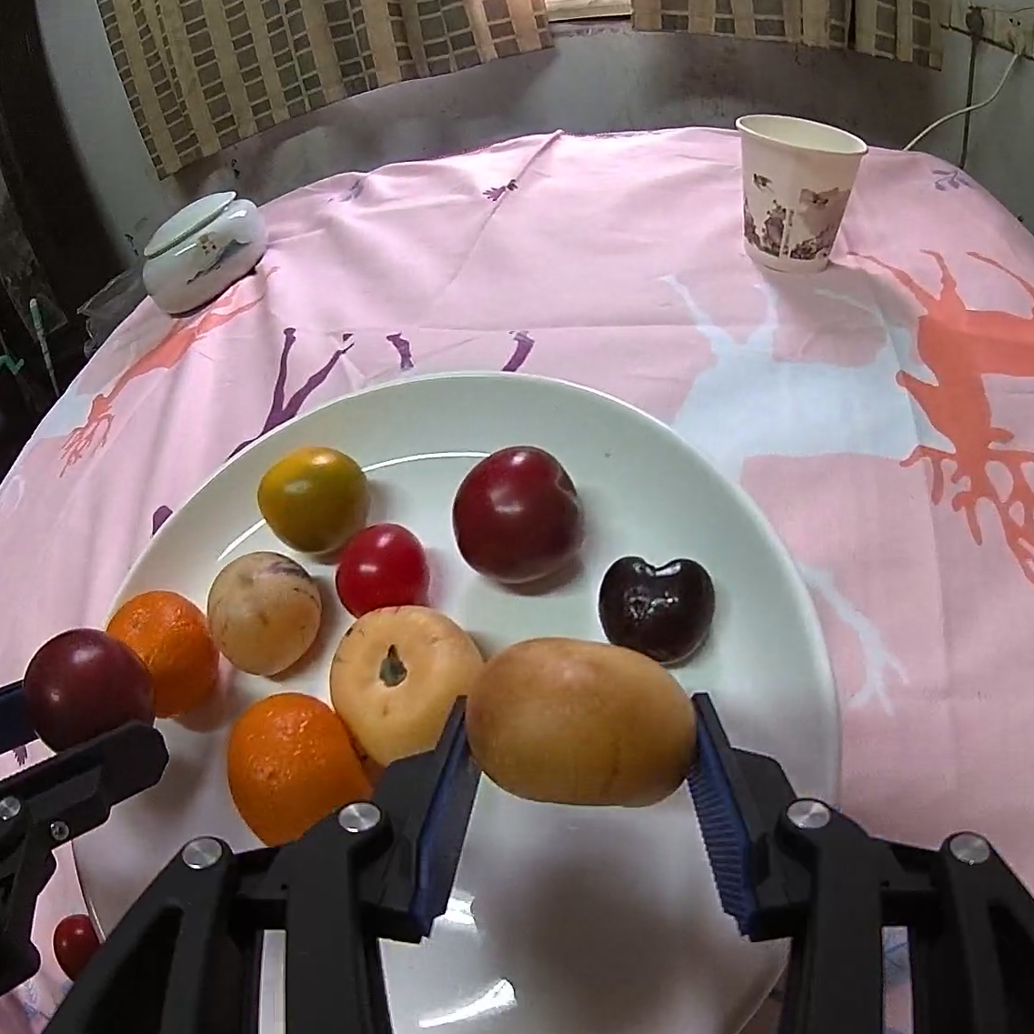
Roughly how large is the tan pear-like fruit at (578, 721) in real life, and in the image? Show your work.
Actual size ~ 4.2 cm
Edges: (466, 717), (696, 726)
Size in pixels = sqrt((696 - 466)**2 + (726 - 717)**2) = 230 px
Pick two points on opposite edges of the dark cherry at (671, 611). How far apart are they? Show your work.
Actual size ~ 3.1 cm
Edges: (598, 608), (713, 614)
Size in pixels = sqrt((713 - 598)**2 + (614 - 608)**2) = 115 px
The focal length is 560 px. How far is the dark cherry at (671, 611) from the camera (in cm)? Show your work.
Distance from the camera = focal length * actual size / size in pixels = 560 * 3.1 / 115 = 15.1 cm
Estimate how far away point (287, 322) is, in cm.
30.5
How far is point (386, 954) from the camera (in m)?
0.122
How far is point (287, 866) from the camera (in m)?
0.068
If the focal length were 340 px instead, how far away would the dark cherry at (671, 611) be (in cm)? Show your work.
Distance from the camera = focal length * actual size / size in pixels = 340 * 3.1 / 115 = 9.2 cm
